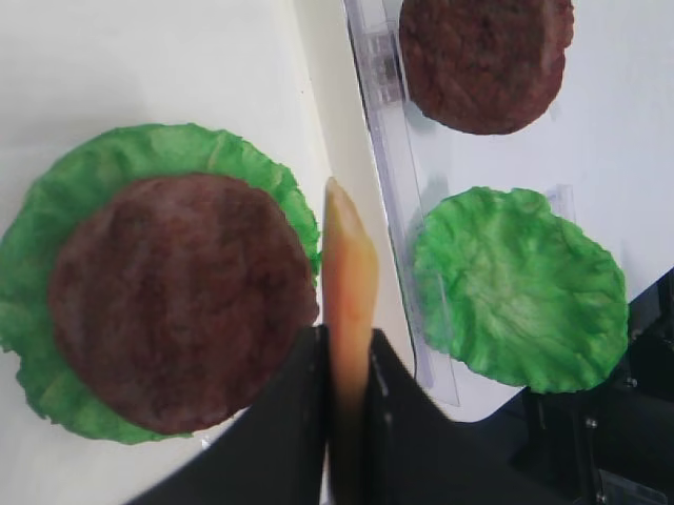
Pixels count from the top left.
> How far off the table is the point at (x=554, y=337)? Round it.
Its height is 3 in.
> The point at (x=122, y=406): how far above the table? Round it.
Its height is 2 in.
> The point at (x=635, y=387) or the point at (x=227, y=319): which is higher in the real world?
The point at (x=227, y=319) is higher.
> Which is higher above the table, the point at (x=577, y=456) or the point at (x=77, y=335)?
The point at (x=77, y=335) is higher.
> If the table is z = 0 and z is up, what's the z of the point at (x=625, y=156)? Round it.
It's 0 in up.
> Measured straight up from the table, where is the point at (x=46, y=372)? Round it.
Its height is 1 in.
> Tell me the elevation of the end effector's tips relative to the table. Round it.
I'd estimate 5 in.
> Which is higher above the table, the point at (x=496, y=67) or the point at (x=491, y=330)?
It's the point at (x=496, y=67).
